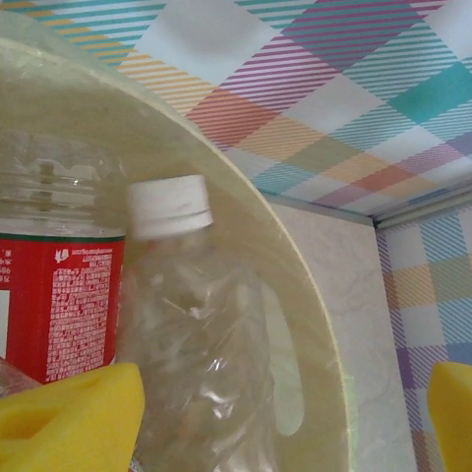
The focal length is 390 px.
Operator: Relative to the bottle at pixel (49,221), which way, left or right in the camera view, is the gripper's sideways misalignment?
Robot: Right.
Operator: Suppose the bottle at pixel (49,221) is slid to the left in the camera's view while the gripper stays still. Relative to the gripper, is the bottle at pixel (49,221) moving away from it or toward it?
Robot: Away from it.
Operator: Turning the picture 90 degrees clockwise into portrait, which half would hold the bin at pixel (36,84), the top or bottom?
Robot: Top.
